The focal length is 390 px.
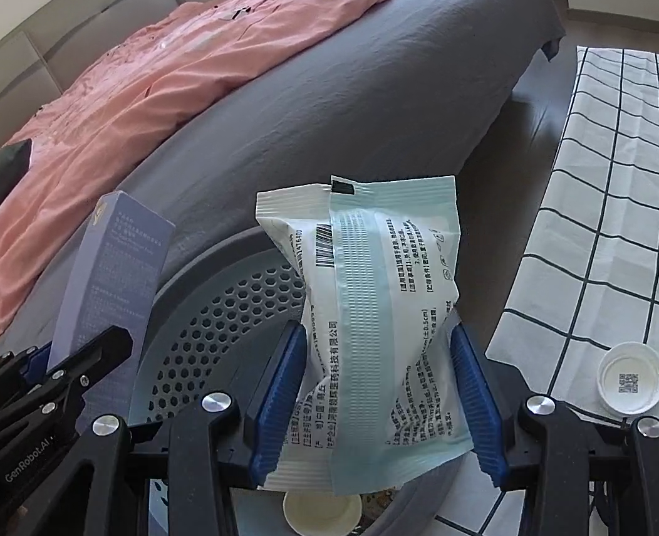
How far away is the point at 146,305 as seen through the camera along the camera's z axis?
197mm

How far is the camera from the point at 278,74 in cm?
46.3

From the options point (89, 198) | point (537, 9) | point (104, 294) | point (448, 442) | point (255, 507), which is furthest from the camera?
point (537, 9)

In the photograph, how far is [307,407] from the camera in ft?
0.343

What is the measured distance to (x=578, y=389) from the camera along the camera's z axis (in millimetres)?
160

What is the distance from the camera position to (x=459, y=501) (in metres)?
0.150

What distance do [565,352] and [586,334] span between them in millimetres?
17

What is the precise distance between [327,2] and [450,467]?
63.8 centimetres

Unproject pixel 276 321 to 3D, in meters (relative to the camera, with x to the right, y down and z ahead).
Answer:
(-0.051, 0.052, 0.365)

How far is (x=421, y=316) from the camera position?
0.356 ft

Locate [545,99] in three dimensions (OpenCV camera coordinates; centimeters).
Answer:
(70.0, -54.9, 103.0)

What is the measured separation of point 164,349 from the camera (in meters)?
0.308

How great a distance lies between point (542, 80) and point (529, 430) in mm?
1409

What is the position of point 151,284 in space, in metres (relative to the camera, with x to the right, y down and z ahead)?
(-0.100, 0.011, 0.200)

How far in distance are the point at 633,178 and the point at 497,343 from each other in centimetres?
17.1

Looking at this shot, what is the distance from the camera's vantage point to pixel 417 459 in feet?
0.358

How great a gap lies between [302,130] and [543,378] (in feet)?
1.134

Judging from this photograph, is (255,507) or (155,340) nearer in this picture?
(155,340)

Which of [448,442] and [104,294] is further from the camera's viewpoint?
[104,294]

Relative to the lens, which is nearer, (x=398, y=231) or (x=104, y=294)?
(x=398, y=231)

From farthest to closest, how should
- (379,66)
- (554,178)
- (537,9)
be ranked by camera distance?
(537,9) > (379,66) > (554,178)

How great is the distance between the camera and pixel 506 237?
2.603ft
